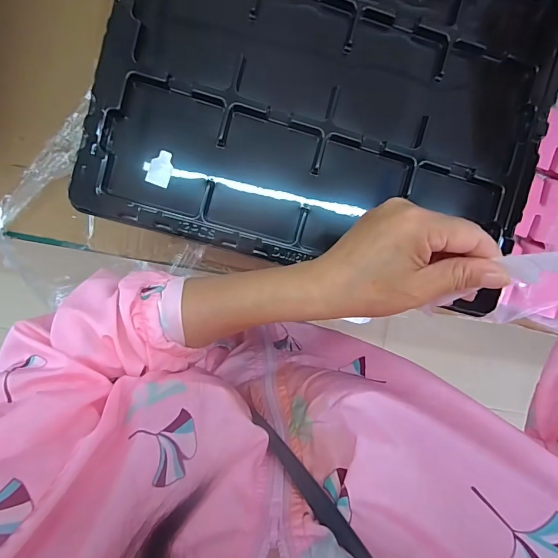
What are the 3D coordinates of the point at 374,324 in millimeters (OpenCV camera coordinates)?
(317, 151, 1271)

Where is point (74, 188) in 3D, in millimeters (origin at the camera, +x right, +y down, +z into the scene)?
(-159, -70, 305)

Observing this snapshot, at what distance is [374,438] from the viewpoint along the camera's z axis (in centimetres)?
23.0

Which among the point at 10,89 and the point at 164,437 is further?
the point at 10,89

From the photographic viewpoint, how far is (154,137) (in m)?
0.32

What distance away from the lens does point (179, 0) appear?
0.32 m

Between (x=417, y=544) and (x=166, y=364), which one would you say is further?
(x=166, y=364)

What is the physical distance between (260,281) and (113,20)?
24.1 centimetres

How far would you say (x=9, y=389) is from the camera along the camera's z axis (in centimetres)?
23.2

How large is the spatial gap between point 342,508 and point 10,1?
74.1 cm

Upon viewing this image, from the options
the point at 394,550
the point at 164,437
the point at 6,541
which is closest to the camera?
the point at 6,541

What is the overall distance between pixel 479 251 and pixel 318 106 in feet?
0.61

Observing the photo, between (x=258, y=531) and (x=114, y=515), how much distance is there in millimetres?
69

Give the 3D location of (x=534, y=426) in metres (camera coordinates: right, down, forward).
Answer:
(0.192, 0.111, 0.286)

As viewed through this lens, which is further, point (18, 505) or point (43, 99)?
point (43, 99)

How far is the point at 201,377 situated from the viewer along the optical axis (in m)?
0.27

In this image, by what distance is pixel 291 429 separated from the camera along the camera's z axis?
0.28m

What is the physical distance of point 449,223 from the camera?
21.0 centimetres

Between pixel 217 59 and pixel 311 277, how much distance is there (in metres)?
0.22

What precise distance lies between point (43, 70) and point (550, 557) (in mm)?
759

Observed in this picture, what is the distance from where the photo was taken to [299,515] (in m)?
0.20

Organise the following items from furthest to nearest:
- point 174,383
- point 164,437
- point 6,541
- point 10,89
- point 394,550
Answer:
point 10,89
point 174,383
point 164,437
point 394,550
point 6,541

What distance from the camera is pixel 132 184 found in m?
0.32
